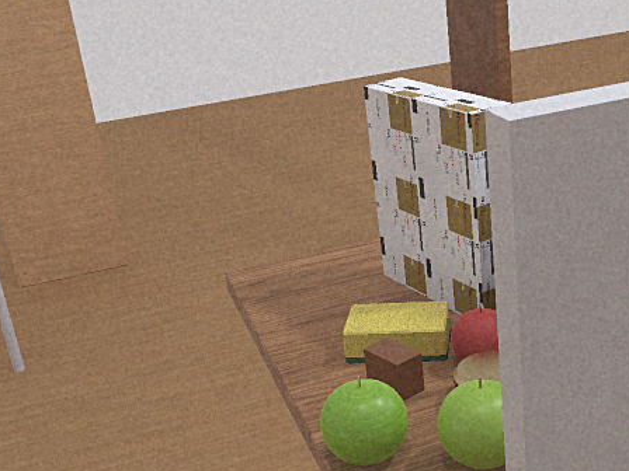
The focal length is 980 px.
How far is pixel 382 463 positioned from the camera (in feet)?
2.905

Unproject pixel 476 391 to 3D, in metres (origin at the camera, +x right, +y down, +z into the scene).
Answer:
(0.140, 0.136, 0.838)

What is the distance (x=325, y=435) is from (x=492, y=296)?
31.6 centimetres

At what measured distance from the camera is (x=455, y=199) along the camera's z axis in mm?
1084

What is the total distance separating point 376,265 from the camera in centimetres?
131.3

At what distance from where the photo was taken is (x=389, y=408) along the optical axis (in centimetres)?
85.8

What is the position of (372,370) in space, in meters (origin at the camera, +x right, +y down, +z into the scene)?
(0.060, 0.139, 1.004)

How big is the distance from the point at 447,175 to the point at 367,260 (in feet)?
0.916

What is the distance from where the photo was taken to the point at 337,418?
2.813 feet

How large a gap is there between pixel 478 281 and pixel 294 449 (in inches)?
46.17

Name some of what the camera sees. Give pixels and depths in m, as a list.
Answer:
- sponge [399, 327]: 1.051 m
- box [433, 189]: 1.119 m
- block [395, 366]: 0.967 m

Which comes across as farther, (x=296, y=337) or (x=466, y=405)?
(x=296, y=337)

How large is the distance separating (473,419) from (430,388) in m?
0.177

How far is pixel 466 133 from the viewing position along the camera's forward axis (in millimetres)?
1031

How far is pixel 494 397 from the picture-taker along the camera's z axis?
0.830m

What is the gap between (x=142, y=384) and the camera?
2534mm
